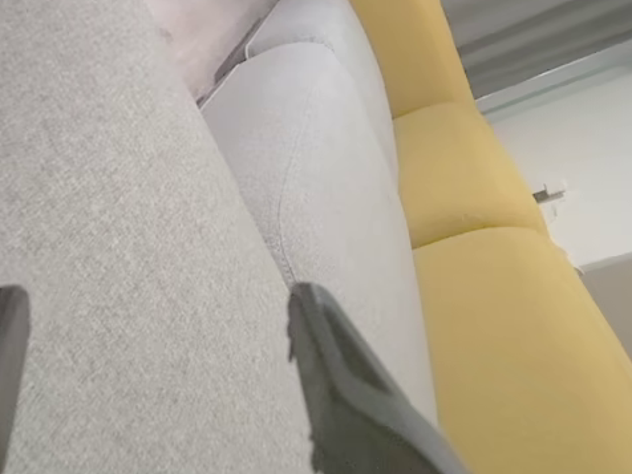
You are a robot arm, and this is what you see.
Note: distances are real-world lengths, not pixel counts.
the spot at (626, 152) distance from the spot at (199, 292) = 261.7 cm
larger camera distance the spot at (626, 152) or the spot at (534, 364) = The spot at (626, 152)
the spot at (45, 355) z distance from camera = 17.2 cm
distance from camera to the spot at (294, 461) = 31.9 cm
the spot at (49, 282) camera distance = 18.3 cm
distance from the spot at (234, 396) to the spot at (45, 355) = 12.0 cm
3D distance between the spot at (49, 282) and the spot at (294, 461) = 17.9 cm
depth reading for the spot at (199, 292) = 27.9 cm
